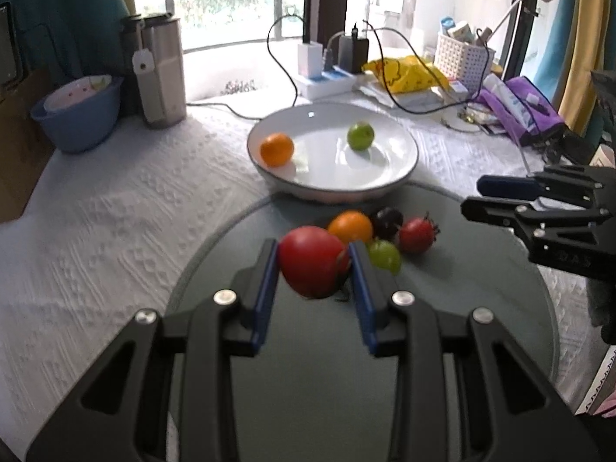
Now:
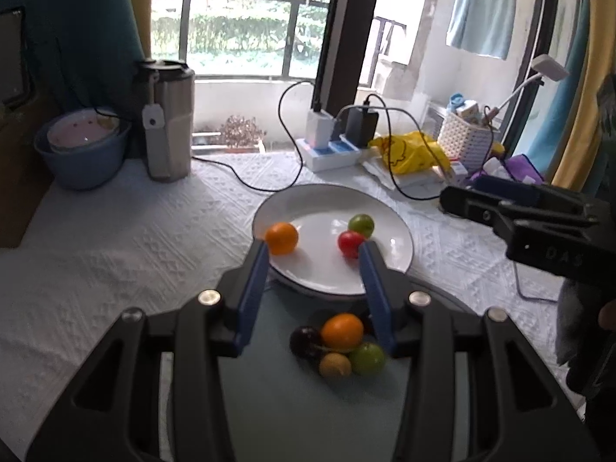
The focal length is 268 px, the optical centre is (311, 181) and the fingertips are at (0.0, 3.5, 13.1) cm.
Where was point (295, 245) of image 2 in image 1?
[291, 153]
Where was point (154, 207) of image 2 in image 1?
[152, 150]
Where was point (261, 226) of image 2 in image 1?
[256, 141]
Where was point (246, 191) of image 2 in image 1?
[242, 122]
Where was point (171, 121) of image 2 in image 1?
[161, 64]
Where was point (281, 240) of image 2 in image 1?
[276, 147]
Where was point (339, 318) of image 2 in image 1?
[344, 215]
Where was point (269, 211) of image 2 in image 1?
[263, 130]
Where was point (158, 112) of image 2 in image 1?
[147, 56]
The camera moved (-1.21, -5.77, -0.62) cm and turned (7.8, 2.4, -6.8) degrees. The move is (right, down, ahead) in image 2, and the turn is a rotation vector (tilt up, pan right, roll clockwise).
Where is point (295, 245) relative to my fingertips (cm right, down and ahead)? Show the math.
Same point in image 1: (291, 153)
Lens distortion: small
Without the rotation = (291, 153) rotated by (-7.8, -2.4, 6.8) degrees = (281, 187)
Shift in y = 187 - 245 = -58 px
Pixels from centre = 187 - 181 = 6 px
Depth = (focal length · move down - pixels from centre · move ahead) / shift = (268 · (-5.77) - 6 · (-0.62)) / (-58) = (-1546.36 - (-3.72)) / (-58) = -1542.64 / (-58) = 26.6 cm
Right of the camera = (x - centre x) · depth / focal length = (295 - 311) · 26.6 / 268 = -1.6 cm
Down from the camera = (y - centre y) · depth / focal length = (245 - 181) · 26.6 / 268 = 6.4 cm
From the fingertips = (right, down, depth) - fingertips = (-1.6, 6.4, 26.6) - (0.0, 3.5, 13.1) = (-1.6, 2.9, 13.5) cm
Between the fingers? no
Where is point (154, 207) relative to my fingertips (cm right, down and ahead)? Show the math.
Same point in image 1: (152, 150)
Lens distortion: too large to triangulate
Depth ≈ 29.8 cm
Right of the camera ≈ -19.8 cm
Down from the camera ≈ 3.3 cm
From the fingertips = (right, down, depth) - fingertips = (-19.8, 3.3, 29.8) - (0.0, 3.5, 13.1) = (-19.8, -0.2, 16.7) cm
Between the fingers? no
